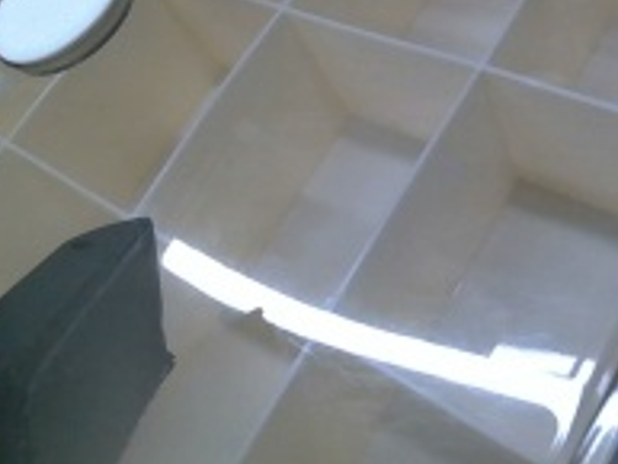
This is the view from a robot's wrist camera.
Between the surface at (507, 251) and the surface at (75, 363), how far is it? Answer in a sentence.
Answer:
distance from the surface at (75, 363) to the surface at (507, 251) is roughly 120 millimetres
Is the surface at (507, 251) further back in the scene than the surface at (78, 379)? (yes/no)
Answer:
yes
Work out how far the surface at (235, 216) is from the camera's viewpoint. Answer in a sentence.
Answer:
Relative to the camera, the surface at (235, 216) sits at a depth of 186 millimetres.
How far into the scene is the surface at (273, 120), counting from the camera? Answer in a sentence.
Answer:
The distance between the lens and the surface at (273, 120) is 182 millimetres.
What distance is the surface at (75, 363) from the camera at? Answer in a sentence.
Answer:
Judging by eye, the surface at (75, 363) is 75 millimetres from the camera.
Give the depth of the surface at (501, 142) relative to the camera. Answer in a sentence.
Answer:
The distance from the camera to the surface at (501, 142) comes out to 159 millimetres.
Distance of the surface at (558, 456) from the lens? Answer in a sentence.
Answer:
Judging by eye, the surface at (558, 456) is 149 millimetres from the camera.
